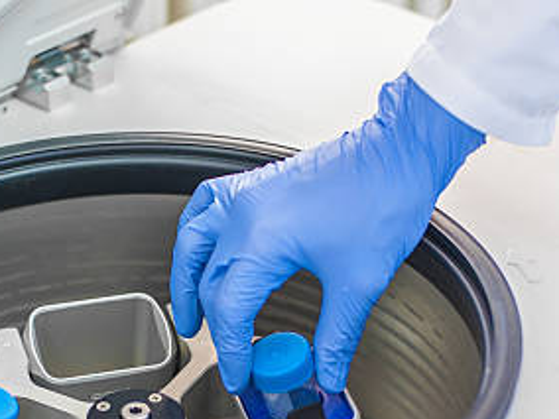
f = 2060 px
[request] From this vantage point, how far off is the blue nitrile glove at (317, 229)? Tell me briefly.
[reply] 998 mm or so.
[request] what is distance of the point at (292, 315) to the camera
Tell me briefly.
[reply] Depth: 1114 mm.
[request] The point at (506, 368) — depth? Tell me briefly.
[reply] Roughly 908 mm from the viewpoint.
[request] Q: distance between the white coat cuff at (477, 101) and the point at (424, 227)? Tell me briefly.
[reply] Somewhere around 67 mm.
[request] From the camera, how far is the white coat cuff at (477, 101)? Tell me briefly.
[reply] That's 976 mm.
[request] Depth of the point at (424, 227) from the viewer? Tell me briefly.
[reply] About 997 mm.
